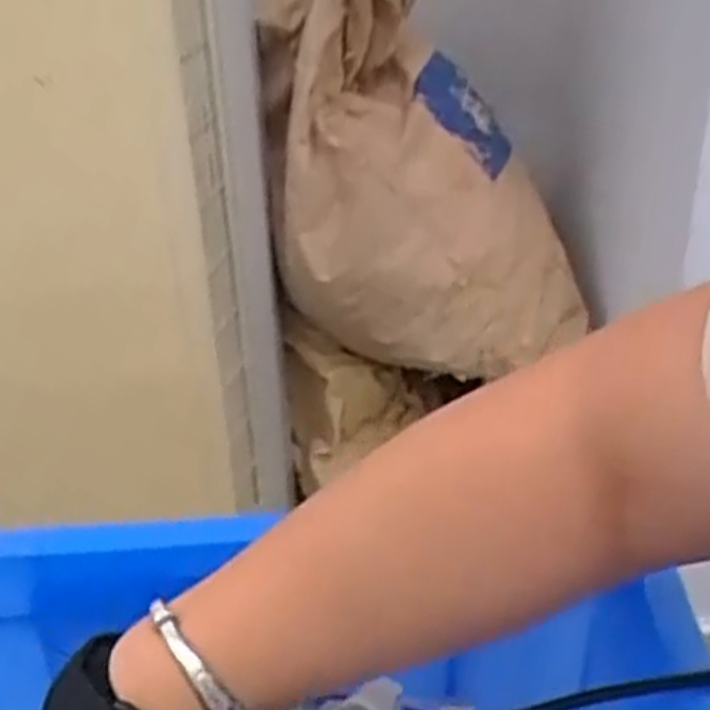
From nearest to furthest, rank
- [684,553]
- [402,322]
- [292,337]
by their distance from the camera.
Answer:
[684,553]
[402,322]
[292,337]

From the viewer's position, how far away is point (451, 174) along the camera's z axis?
1136mm

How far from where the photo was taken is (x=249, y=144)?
1.084 m

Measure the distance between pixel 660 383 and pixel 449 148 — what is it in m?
0.853

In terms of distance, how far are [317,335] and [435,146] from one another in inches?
11.45

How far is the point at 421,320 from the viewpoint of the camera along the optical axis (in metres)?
1.172

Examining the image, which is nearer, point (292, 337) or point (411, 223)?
point (411, 223)

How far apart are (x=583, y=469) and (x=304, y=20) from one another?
2.853ft

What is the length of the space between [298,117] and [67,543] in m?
0.732

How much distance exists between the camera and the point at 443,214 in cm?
114.4

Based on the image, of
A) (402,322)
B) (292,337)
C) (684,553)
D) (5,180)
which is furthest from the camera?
(292,337)

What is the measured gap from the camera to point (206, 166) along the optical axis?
0.977m

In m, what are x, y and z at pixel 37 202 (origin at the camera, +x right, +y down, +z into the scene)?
(-0.309, -0.148, 1.045)

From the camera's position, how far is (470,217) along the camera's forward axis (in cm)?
115.7

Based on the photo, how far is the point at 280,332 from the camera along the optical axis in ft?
4.197

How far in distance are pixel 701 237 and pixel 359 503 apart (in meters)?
0.763

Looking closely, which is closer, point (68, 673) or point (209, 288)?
point (68, 673)

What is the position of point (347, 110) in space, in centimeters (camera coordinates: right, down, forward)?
(-0.8, -25.6, 113.9)

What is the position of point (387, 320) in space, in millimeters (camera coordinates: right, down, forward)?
(36, -37, 1184)

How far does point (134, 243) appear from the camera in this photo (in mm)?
1050

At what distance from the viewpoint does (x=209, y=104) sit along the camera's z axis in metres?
0.965

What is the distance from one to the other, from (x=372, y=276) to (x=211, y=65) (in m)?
0.297
